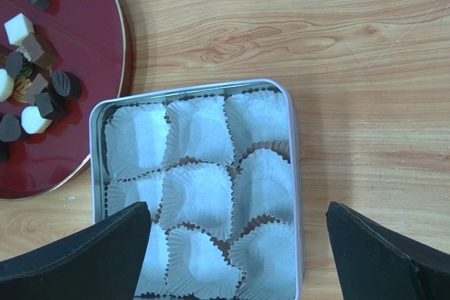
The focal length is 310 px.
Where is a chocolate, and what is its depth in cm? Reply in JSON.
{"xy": [66, 82], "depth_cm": 33.9}
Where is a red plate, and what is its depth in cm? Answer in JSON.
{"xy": [81, 25], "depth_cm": 35.5}
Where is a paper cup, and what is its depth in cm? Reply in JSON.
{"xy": [202, 276], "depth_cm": 28.4}
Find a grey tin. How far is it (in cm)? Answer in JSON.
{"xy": [230, 88], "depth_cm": 27.1}
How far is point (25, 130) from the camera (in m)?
0.354
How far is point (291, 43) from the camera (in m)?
0.294
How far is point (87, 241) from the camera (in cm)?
9.5
